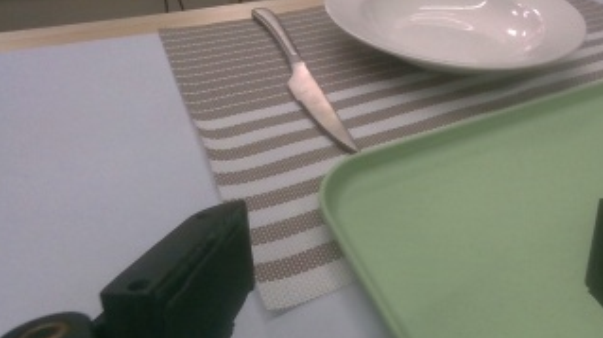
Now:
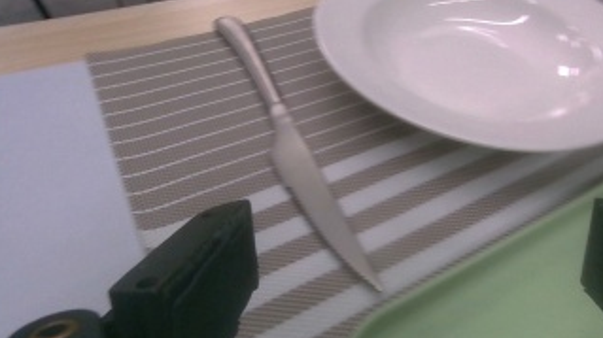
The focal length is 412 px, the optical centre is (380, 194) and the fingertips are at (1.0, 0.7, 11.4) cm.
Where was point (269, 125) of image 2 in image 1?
[288, 68]
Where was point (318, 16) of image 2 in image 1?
out of view
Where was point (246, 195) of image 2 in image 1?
[268, 106]
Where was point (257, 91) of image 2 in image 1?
[281, 51]
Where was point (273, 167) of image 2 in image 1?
[289, 91]
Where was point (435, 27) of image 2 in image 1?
[416, 12]
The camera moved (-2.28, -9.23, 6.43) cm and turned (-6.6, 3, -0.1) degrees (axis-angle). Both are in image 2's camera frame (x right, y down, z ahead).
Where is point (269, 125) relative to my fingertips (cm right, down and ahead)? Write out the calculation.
In image 1: (288, 68)
Lens distortion: small
Without the rotation = (288, 68) rotated by (6.6, -3, 0.1) degrees = (261, 12)
Disparity in y = 12 - 125 = -113 px
Pixels from centre = 12 - 194 = -182 px
Depth = (focal length * move down - pixels from centre * move ahead) / disparity = (412 * (-9.23) - (-182) * 6.43) / (-113) = (-3802.76 - (-1170.26)) / (-113) = -2632.5 / (-113) = 23.3 cm
Right of the camera = (x - centre x) * depth / focal length = (269 - 380) * 23.3 / 412 = -6.3 cm
Down from the camera = (y - centre y) * depth / focal length = (125 - 194) * 23.3 / 412 = -3.9 cm
Offset = (right, down, depth) - fingertips = (-6.3, -3.9, 23.3) - (1.0, 0.7, 11.4) = (-7.3, -4.6, 11.9) cm
If I closed now, would that point be between the fingertips? no
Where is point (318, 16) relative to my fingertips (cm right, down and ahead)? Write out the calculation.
In image 1: out of view, so can't triangulate
Depth by eye ~ 24.7 cm
Right of the camera = (x - centre x) * depth / focal length = (318 - 380) * 24.7 / 412 = -3.7 cm
Down from the camera = (y - centre y) * depth / focal length = (16 - 194) * 24.7 / 412 = -10.7 cm
Offset = (right, down, depth) - fingertips = (-3.7, -10.7, 24.7) - (1.0, 0.7, 11.4) = (-4.7, -11.4, 13.3) cm
If I closed now, would that point be between the fingertips? no
